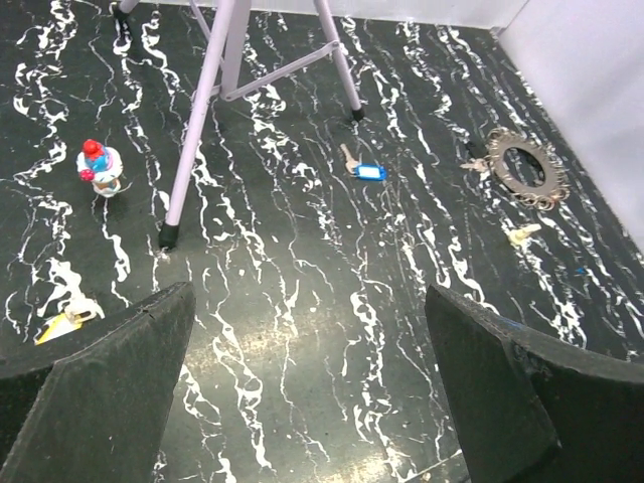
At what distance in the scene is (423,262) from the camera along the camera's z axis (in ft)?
1.732

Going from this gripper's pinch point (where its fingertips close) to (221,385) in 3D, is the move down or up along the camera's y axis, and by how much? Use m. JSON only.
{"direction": "down", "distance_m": 0.120}

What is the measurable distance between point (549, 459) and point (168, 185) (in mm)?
455

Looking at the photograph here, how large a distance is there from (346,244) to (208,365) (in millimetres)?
220

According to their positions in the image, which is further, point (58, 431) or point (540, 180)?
point (540, 180)

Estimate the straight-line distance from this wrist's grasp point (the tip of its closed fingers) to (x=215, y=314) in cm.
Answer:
28.8

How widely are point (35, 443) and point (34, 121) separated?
0.496m

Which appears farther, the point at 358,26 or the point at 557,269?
the point at 358,26

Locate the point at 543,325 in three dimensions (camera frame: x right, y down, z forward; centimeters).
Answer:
(32.2, 11.3, 54.8)

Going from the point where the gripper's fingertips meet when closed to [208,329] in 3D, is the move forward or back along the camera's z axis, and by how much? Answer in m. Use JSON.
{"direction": "forward", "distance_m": 0.254}

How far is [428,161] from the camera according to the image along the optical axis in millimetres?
616

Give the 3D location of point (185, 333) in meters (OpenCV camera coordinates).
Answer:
(-0.046, 0.032, 0.141)

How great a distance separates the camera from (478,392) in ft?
0.339

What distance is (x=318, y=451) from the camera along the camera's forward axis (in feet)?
1.267

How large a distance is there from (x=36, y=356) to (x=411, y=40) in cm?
82.7

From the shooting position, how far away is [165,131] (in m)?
0.491

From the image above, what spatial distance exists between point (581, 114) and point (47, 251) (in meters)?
0.915

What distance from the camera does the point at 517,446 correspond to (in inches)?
3.29

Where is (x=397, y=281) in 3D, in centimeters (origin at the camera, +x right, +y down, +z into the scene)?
(10.6, 4.6, 50.2)

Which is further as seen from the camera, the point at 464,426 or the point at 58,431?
the point at 464,426

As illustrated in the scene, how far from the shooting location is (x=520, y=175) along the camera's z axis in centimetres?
67.6

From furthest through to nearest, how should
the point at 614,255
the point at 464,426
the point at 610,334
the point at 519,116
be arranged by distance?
the point at 519,116
the point at 614,255
the point at 610,334
the point at 464,426

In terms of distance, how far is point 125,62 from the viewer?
0.518 meters

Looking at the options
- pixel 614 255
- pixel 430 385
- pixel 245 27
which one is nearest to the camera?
pixel 245 27

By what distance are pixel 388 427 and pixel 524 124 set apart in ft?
2.068

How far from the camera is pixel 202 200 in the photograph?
0.465 meters

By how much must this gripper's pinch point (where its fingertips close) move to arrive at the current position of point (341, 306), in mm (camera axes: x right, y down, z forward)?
(33, 54, 313)
